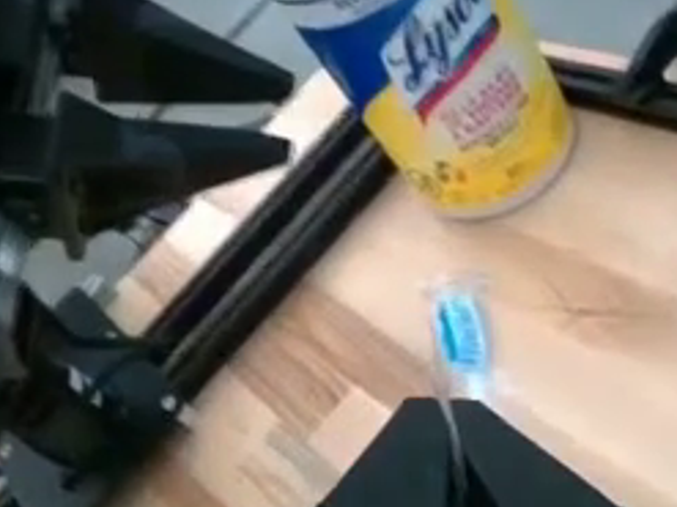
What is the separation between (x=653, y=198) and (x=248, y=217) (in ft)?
0.973

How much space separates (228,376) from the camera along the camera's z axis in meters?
0.590

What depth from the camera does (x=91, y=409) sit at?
0.565 m

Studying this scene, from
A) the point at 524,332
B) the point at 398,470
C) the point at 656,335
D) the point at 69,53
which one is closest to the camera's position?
the point at 398,470

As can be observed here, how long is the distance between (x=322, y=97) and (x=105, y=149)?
1.622 ft

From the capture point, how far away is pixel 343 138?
0.659 meters

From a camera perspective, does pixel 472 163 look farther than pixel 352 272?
No

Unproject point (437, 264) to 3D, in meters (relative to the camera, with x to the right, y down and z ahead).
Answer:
(0.061, 0.007, 0.550)

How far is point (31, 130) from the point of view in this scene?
0.265 m

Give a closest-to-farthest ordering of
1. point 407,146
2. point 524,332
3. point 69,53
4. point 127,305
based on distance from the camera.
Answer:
point 69,53, point 524,332, point 407,146, point 127,305

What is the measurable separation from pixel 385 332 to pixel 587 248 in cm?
13.0

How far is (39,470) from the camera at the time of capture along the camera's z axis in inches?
23.07

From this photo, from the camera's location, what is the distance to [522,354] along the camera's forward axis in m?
0.470

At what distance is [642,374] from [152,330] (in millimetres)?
345

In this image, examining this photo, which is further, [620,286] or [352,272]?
[352,272]

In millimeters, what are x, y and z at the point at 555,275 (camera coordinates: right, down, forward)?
(121, 12, 492)

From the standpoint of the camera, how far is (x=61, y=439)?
551 mm

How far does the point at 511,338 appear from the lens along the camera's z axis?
483 mm

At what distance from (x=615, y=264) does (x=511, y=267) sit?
6.3cm

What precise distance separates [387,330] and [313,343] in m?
0.055

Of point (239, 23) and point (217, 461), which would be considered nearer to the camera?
point (217, 461)

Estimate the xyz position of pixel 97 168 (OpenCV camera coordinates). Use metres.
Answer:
(-0.073, -0.026, 0.274)

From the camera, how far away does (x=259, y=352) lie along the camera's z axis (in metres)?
0.589
